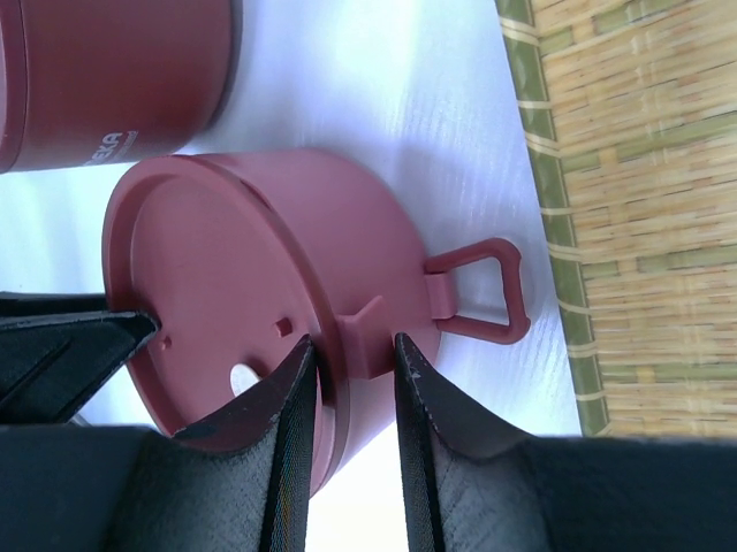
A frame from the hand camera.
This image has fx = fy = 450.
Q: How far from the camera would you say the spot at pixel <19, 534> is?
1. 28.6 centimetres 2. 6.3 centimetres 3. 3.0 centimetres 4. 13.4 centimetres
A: 3.
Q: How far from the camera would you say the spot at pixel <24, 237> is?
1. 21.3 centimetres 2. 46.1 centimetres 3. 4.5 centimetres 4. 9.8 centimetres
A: 2.
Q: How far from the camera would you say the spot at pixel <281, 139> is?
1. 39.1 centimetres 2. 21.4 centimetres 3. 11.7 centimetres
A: 2.
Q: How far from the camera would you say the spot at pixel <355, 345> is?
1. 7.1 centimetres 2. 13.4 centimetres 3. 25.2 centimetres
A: 2.
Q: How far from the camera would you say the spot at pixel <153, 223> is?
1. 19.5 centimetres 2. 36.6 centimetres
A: 1.
